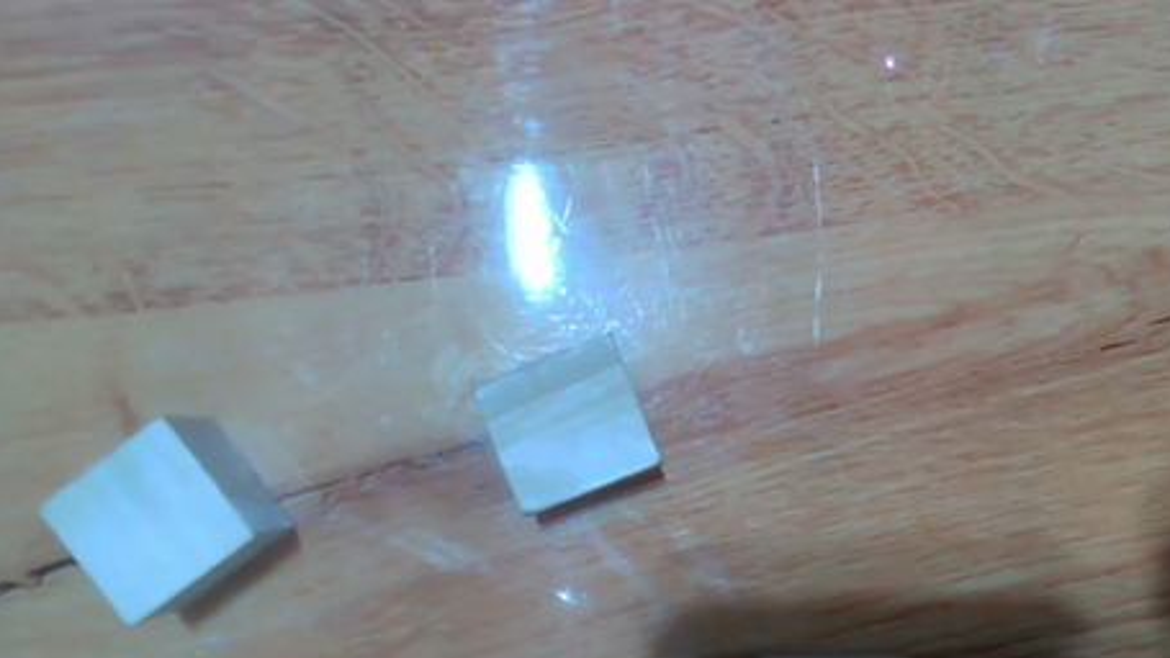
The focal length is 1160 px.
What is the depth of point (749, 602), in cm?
26.1
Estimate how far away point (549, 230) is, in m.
0.258
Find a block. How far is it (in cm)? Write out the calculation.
Position in the image: (171, 512)
Endpoints: (90, 575), (243, 459)
Apparent span = √((243 − 90)² + (575 − 459)²) = 192 px
Physical span ≈ 3.7 cm
Depth = focal length × physical span / apparent span = 1160 × 3.7 / 192 = 22.4 cm
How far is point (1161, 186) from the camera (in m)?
0.263
